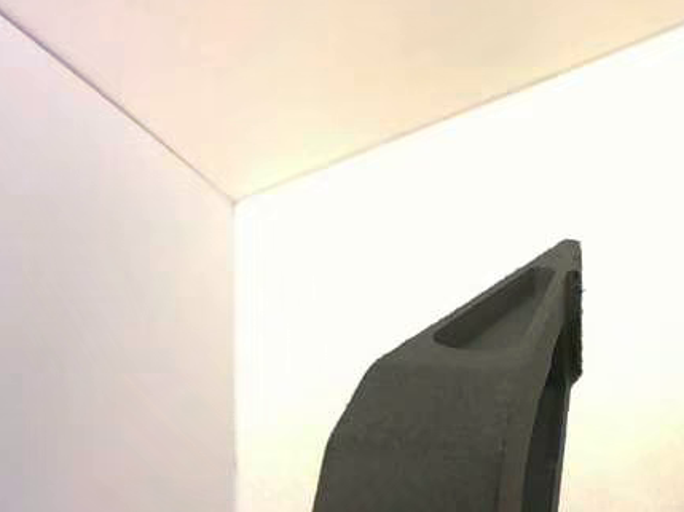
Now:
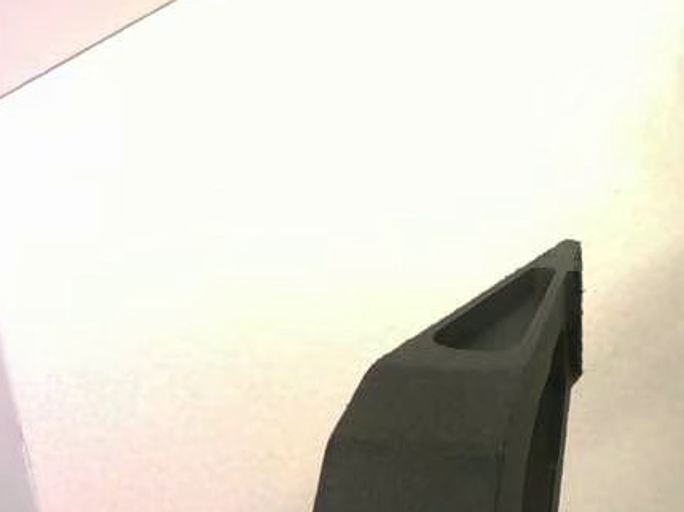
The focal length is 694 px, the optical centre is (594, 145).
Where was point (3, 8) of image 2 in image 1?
[306, 121]
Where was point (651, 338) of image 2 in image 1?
out of view
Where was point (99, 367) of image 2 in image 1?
[307, 418]
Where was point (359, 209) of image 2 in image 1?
hidden
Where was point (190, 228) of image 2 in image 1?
[400, 313]
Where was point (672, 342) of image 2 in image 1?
out of view
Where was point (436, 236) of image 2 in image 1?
[606, 353]
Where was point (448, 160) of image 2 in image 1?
[624, 289]
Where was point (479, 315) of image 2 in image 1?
on the gripper
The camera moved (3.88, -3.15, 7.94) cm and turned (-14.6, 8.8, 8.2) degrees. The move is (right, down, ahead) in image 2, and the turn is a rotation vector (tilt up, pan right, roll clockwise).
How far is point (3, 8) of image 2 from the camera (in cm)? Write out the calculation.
Match in image 1: (306, 121)
Lens distortion: too large to triangulate
Depth ≈ 42.8 cm
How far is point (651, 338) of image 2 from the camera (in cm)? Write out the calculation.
Match in image 1: out of view, so can't triangulate
Depth ≈ 37.4 cm
